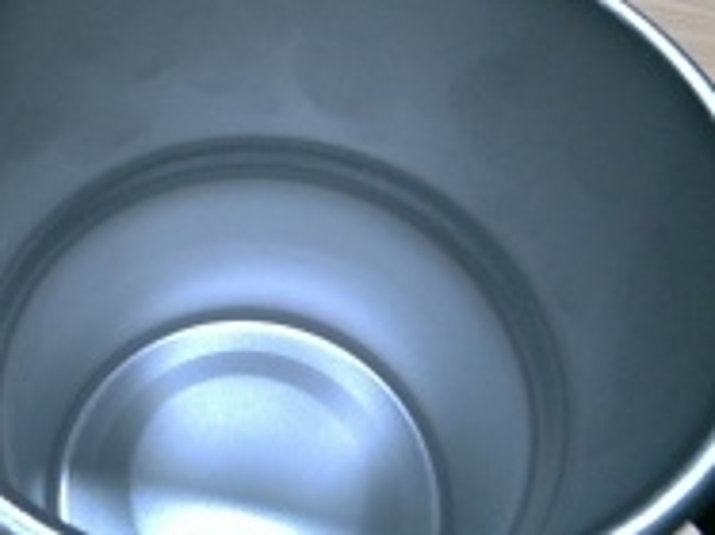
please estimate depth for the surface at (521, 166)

Approx. 9.7 centimetres

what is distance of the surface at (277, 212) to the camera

Approx. 11.2 centimetres

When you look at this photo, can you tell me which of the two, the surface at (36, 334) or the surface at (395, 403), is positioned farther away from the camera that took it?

The surface at (395, 403)

